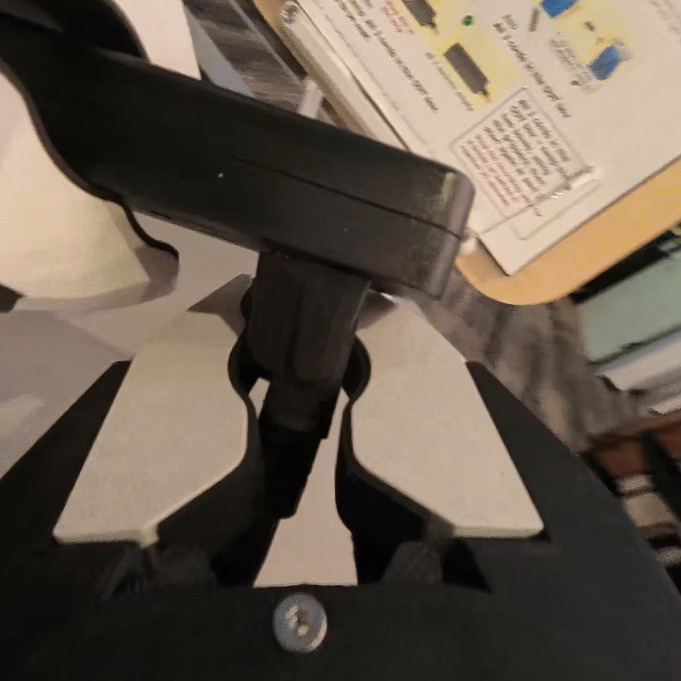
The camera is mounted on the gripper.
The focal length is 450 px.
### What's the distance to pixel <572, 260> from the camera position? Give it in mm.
Around 316 millimeters.

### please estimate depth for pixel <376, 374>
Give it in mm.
Around 94 millimeters.

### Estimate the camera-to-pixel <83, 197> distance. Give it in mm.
Around 76 millimeters.

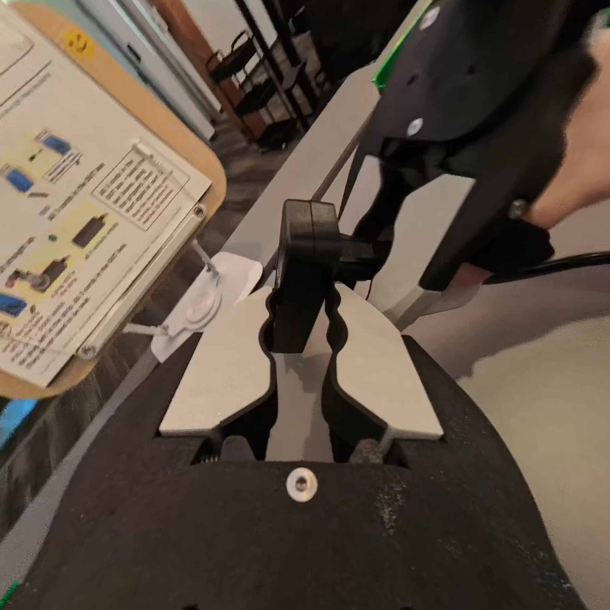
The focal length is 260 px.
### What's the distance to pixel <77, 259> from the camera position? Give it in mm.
Around 265 millimeters.

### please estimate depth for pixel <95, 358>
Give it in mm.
Around 284 millimeters.

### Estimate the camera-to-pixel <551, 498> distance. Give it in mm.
Around 161 millimeters.

